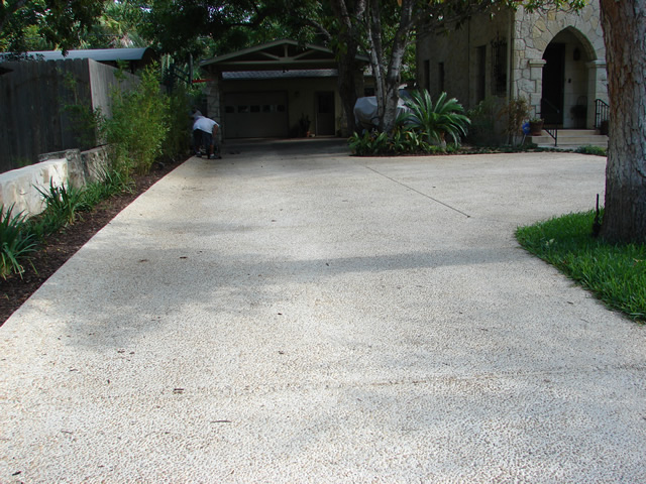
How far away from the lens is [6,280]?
5.14m

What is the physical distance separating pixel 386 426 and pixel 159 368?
1.40m

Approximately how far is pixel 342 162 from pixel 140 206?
676cm

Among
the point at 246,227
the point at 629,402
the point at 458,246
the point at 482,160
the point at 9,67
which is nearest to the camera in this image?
the point at 629,402

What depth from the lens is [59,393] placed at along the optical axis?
331 cm

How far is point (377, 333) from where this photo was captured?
13.3 ft

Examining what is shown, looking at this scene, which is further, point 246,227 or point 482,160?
point 482,160

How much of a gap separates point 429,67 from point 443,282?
2330cm

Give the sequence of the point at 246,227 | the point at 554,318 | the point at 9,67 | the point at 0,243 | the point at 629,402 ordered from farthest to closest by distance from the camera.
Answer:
the point at 9,67 > the point at 246,227 > the point at 0,243 > the point at 554,318 > the point at 629,402

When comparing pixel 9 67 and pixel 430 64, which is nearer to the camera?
pixel 9 67

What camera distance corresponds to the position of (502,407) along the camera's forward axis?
3.07m

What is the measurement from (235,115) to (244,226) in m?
24.5

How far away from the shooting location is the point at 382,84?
1669 centimetres

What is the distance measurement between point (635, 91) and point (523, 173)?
610 cm

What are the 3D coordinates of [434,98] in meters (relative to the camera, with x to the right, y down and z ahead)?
(4.57, -5.89, 25.72)

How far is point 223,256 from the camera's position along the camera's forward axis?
6.00 meters

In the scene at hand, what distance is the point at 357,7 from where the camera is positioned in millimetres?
17500

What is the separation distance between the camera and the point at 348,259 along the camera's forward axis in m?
5.81

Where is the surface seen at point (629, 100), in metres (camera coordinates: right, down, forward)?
(2.61, -1.21, 5.35)

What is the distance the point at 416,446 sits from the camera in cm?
276

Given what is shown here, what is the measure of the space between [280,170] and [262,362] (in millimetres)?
9946

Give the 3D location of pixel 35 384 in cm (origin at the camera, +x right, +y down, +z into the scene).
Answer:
(-156, 78, 341)

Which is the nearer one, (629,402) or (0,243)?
(629,402)
